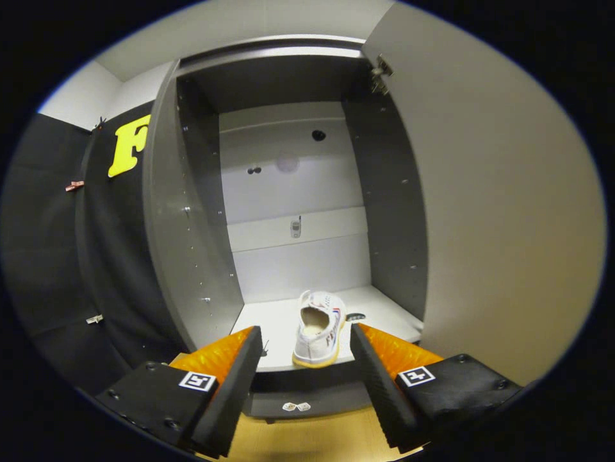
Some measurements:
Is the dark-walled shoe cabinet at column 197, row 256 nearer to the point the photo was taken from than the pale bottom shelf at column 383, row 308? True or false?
true

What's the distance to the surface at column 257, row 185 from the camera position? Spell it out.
fifty centimetres

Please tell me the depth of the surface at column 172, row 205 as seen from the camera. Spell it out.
twenty-five centimetres

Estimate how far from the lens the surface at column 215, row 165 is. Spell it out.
forty-five centimetres

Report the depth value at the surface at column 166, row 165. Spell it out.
twenty-three centimetres

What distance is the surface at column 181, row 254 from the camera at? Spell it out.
twenty-five centimetres

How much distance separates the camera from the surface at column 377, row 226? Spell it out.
forty-six centimetres

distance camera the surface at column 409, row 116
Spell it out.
twenty-three centimetres

